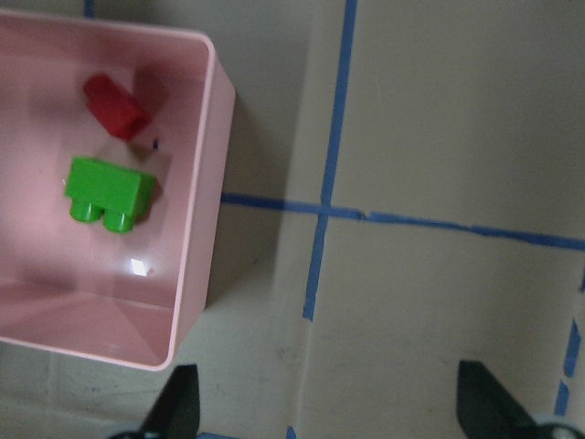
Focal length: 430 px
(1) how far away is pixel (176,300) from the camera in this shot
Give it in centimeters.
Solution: 30.1
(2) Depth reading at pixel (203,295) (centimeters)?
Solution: 38.5
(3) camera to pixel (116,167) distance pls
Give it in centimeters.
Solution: 38.0
